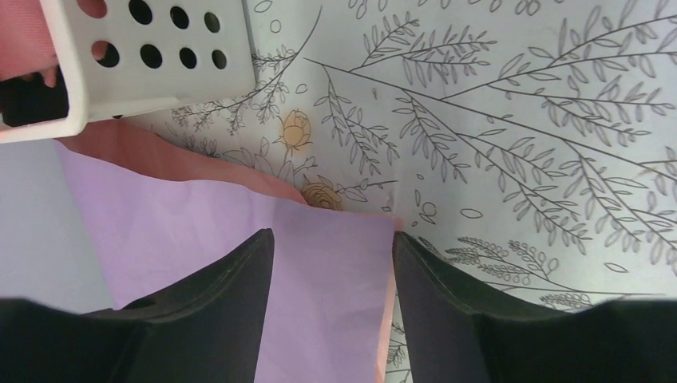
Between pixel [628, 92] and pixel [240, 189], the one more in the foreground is pixel [628, 92].
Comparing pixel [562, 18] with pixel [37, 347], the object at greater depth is pixel [562, 18].
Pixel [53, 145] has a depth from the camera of 34 centimetres.
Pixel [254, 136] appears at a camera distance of 18 centimetres.
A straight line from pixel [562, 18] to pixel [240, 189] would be 15 centimetres long.
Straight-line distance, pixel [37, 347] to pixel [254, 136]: 15 centimetres.
